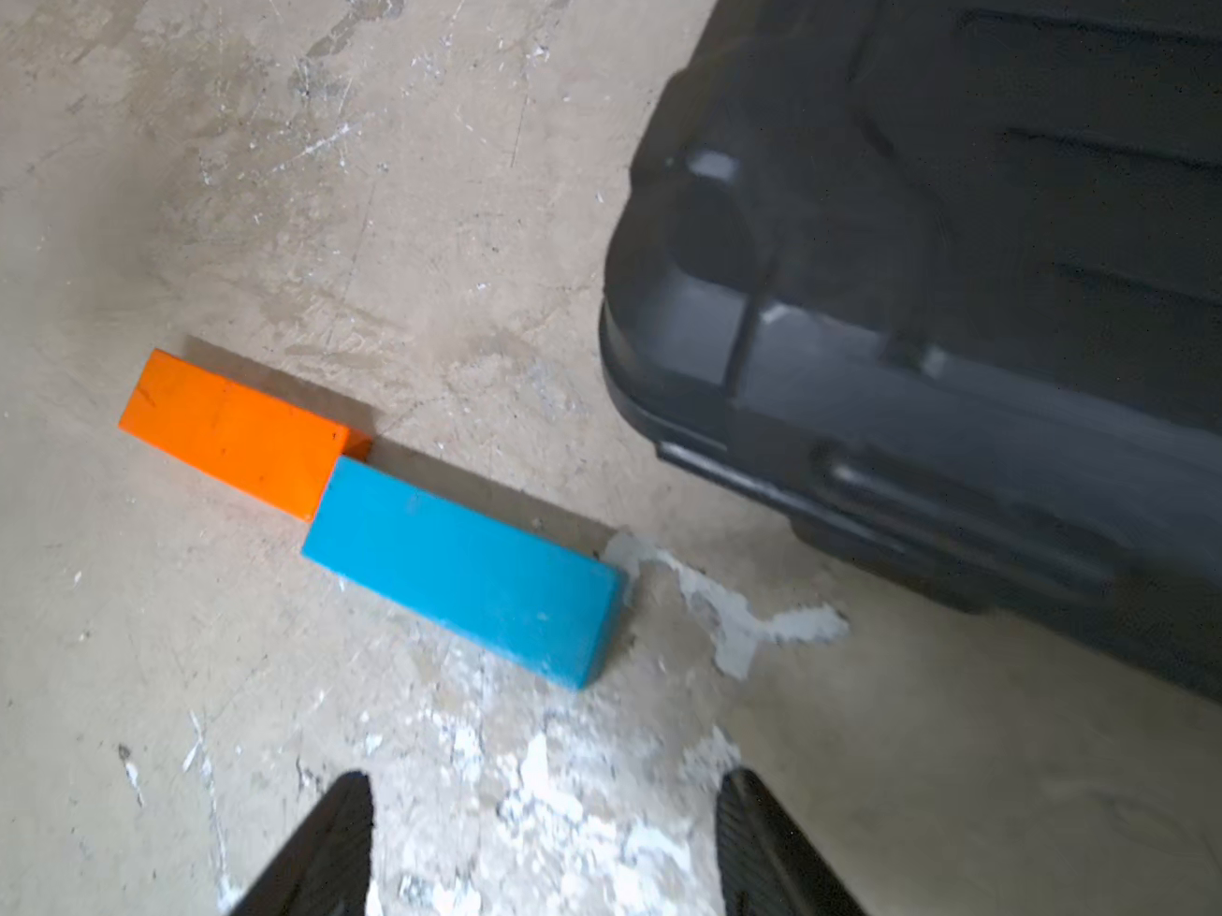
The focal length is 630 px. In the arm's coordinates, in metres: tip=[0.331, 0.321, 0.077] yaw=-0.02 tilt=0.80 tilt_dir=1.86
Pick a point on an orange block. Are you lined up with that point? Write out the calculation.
Orange block: pixel (268, 446)
Going straight down, the gripper lands at: (625, 747)
Error right in the image ≈ -0.106 m
Error up in the image ≈ 0.077 m
Image right, in the arm's axes = (cos(yaw), sin(yaw)) = (cos(-0.02), sin(-0.02)) = (1.000, -0.020)
Image up, in the arm's axes = (-sin(yaw), cos(yaw)) = (0.020, 1.000)
Move = error right × image right + error up × image up = -0.106 × (1.000, -0.020) + 0.077 × (0.020, 1.000) = (-0.104, 0.079) m
New position = tip + move = (0.331, 0.321) + (-0.104, 0.079) = (0.227, 0.400) m
Distance to move = √((-0.104)² + 0.079²) = 0.131 m
Lined up (within 0.02 m)? 0.131 ≥ 0.02, so no
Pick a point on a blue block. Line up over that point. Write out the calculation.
Blue block: pixel (480, 575)
Going straight down, the gripper lands at: (625, 747)
Error right in the image ≈ -0.034 m
Error up in the image ≈ 0.039 m
Image right, in the arm's axes = (cos(yaw), sin(yaw)) = (cos(-0.02), sin(-0.02)) = (1.000, -0.020)
Image up, in the arm's axes = (-sin(yaw), cos(yaw)) = (0.020, 1.000)
Move = error right × image right + error up × image up = -0.034 × (1.000, -0.020) + 0.039 × (0.020, 1.000) = (-0.033, 0.040) m
New position = tip + move = (0.331, 0.321) + (-0.033, 0.040) = (0.298, 0.361) m
Distance to move = √((-0.033)² + 0.040²) = 0.052 m
Lined up already (within 0.02 m)? 0.052 ≥ 0.02, so no
